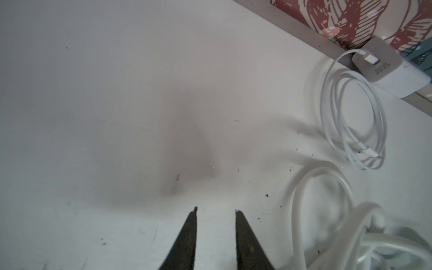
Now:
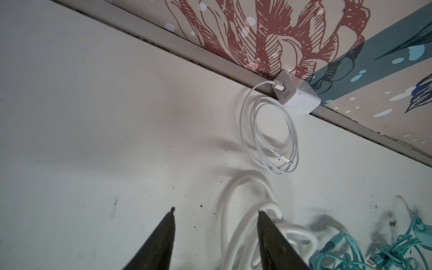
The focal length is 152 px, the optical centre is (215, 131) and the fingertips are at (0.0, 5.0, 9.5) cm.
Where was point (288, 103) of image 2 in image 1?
[381, 80]
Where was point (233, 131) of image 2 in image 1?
[308, 111]
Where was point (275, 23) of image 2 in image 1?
out of view
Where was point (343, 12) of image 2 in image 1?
out of view
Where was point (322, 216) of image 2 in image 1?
[404, 228]
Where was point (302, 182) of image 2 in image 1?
[383, 181]
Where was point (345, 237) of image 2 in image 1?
out of view
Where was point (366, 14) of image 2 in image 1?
out of view
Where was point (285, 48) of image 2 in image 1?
[393, 2]
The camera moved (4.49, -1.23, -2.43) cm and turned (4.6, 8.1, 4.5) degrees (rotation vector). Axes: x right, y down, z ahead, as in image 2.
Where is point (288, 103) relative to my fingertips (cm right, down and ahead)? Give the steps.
In image 1: (381, 80)
Lens distortion: small
Without the rotation = (381, 80) rotated by (-4.6, -8.1, -4.5) degrees = (334, 88)
Shift in x = 334 - 288 = 46 px
Pixels from centre = 334 - 215 = 119 px
Depth = (focal length × move right - pixels from centre × move ahead) / shift = (152 × 4.49 - 119 × (-2.43)) / 46 = (682.48 - (-289.17)) / 46 = 971.65 / 46 = 21.1 cm
Right of the camera ≈ 10.2 cm
Down from the camera ≈ -3.7 cm
Offset = (right, down, depth) - fingertips = (10.2, -3.7, 21.1) - (0.0, 5.0, 9.5) = (10.2, -8.7, 11.6) cm
Between the fingers? no
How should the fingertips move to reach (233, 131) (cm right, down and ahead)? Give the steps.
In image 1: (308, 111)
Lens distortion: small
Without the rotation = (308, 111) rotated by (-4.6, -8.1, -4.5) degrees = (279, 118)
Shift in x = 279 - 233 = 46 px
Pixels from centre = 279 - 215 = 64 px
Depth = (focal length × move right - pixels from centre × move ahead) / shift = (152 × 4.49 - 64 × (-2.43)) / 46 = (682.48 - (-155.52)) / 46 = 838 / 46 = 18.2 cm
Right of the camera = (x - centre x) × depth / focal length = (233 - 215) × 18.2 / 152 = 2.2 cm
Down from the camera = (y - centre y) × depth / focal length = (131 - 131) × 18.2 / 152 = 0.0 cm
Offset = (right, down, depth) - fingertips = (2.2, 0.0, 18.2) - (0.0, 5.0, 9.5) = (2.2, -5.0, 8.7) cm
Between the fingers? no
